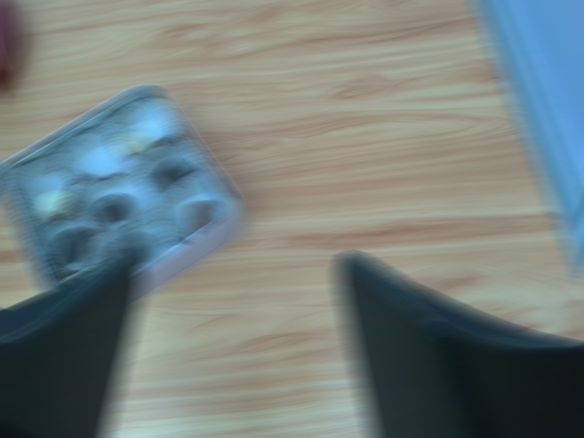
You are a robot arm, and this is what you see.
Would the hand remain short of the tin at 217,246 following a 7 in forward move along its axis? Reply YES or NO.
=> NO
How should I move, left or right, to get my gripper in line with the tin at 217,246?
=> Left
